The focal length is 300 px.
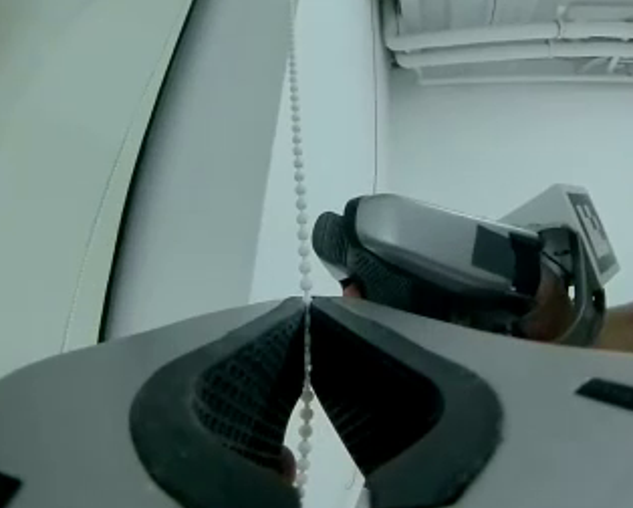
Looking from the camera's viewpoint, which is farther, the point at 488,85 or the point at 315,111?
the point at 488,85

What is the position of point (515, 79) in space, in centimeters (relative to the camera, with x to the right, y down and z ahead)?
(136.7, -106.5, 161.2)

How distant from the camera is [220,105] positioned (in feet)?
1.249

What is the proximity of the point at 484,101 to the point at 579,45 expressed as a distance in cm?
69.7

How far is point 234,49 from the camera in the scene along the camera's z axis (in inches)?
15.12

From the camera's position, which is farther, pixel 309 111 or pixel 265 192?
pixel 309 111

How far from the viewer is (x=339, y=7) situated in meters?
0.563

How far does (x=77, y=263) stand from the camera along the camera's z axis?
377 mm

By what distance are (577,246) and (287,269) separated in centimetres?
32.2

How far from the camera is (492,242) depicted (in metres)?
0.131

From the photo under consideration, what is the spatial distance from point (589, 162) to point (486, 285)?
218.7 centimetres

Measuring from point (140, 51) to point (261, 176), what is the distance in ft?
1.010

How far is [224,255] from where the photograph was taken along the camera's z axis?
357mm

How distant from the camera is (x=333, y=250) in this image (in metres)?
0.156

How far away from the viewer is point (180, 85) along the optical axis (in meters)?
0.417

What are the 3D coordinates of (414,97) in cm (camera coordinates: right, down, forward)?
(68.8, -102.6, 183.9)

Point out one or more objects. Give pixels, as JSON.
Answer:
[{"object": "bead chain", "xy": [297, 138]}]

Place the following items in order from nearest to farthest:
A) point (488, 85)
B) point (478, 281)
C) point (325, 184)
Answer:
point (478, 281), point (325, 184), point (488, 85)
